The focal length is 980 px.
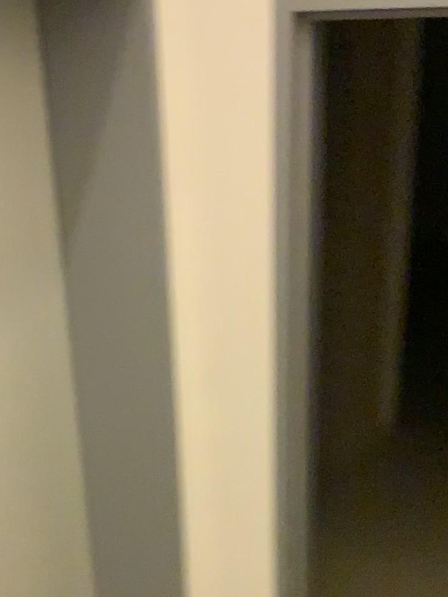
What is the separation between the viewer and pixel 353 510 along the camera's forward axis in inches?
152

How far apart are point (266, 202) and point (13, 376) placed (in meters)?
0.53

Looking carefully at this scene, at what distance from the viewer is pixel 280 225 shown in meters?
1.75

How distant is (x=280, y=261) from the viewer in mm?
1795

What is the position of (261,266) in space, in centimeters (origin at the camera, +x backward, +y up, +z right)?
(-180, 6, 7)

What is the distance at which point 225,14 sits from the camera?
5.46 ft

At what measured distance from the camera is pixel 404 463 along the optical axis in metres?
4.23

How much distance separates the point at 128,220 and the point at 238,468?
572 millimetres

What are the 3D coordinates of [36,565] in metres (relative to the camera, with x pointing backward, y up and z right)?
(-1.75, -0.49, -0.34)

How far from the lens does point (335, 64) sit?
365 centimetres

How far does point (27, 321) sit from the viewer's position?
1669 millimetres

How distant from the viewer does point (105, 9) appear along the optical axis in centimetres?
158

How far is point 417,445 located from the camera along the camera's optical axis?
439cm

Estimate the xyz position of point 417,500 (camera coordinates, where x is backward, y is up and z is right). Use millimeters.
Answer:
(-3975, -816, 781)
